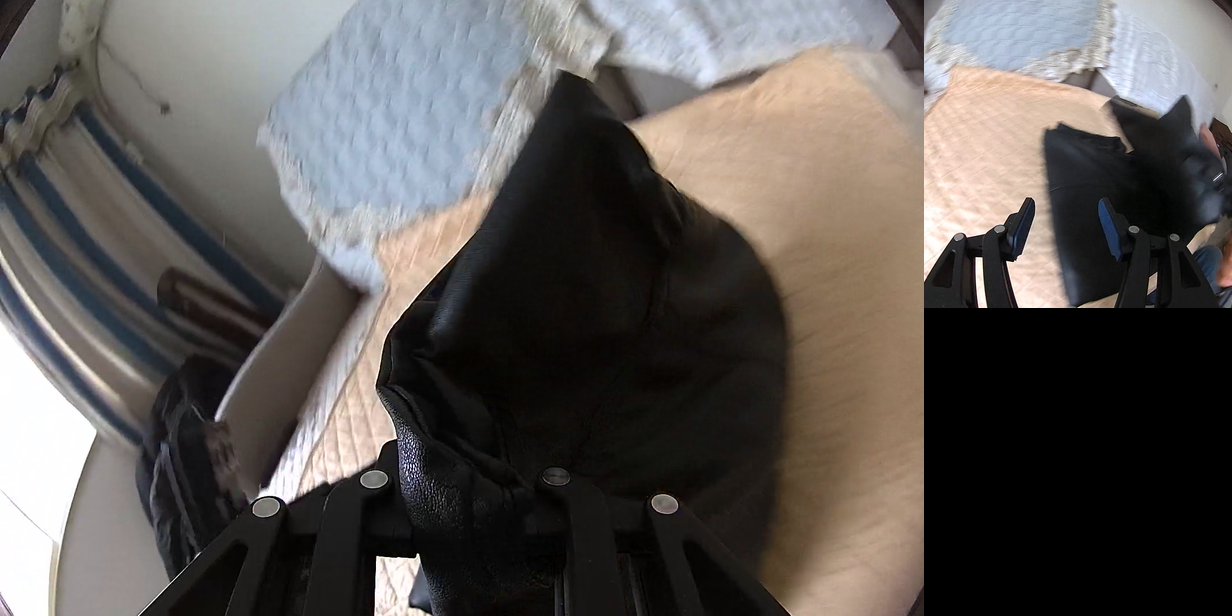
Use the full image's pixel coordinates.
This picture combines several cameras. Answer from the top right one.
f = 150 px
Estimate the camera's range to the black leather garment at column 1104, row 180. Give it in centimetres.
~20.4 cm
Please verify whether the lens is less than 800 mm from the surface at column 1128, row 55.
yes
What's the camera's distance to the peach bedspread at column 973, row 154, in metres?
~0.196 m
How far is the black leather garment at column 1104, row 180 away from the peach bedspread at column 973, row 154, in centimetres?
~21.3 cm
